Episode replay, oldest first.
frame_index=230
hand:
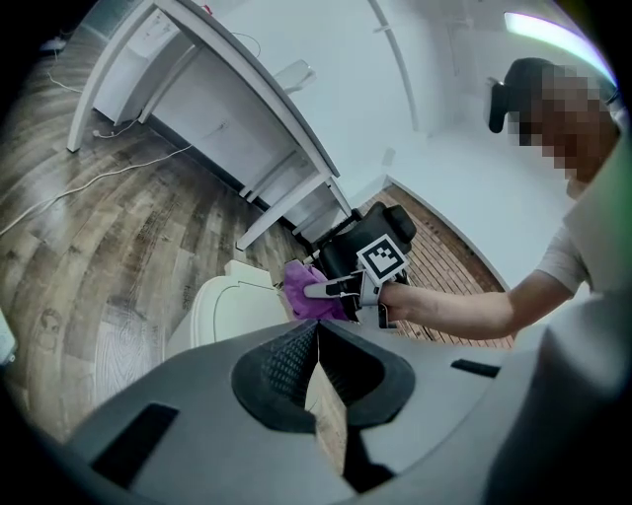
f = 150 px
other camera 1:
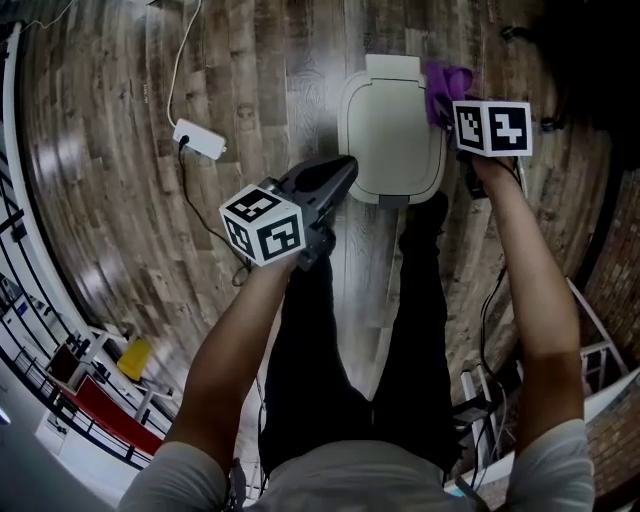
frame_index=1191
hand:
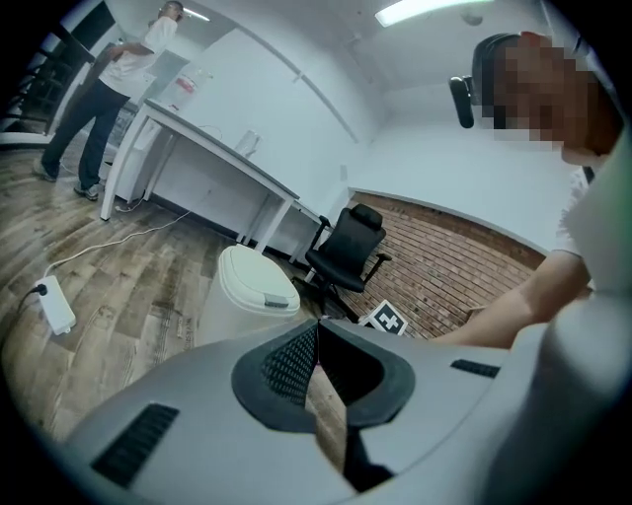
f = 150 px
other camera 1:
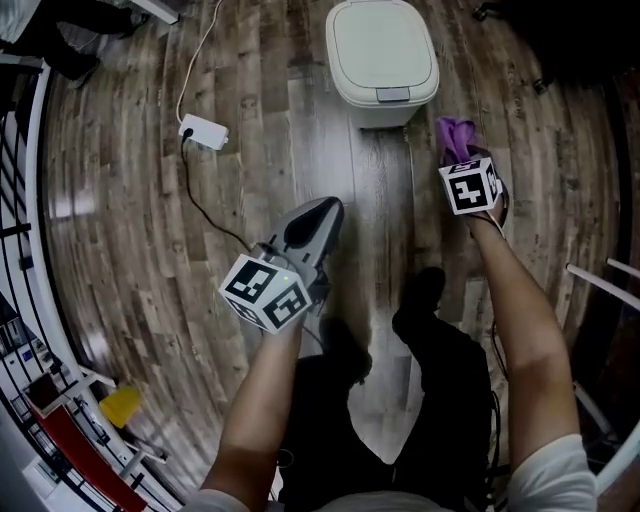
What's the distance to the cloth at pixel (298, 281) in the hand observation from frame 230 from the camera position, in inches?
11.7
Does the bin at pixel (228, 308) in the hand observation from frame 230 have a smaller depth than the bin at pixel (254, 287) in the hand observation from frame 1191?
yes
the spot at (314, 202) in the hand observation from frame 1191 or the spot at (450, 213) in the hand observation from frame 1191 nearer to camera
spot at (450, 213) in the hand observation from frame 1191
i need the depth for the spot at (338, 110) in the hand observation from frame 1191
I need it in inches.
63.6
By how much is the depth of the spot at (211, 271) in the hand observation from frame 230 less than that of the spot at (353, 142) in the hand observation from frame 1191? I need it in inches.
51.7
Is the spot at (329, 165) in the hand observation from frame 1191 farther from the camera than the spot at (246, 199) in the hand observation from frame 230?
yes
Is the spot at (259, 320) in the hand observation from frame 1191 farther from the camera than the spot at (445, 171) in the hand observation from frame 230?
no
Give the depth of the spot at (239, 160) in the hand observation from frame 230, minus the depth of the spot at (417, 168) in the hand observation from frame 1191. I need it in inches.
-10.8
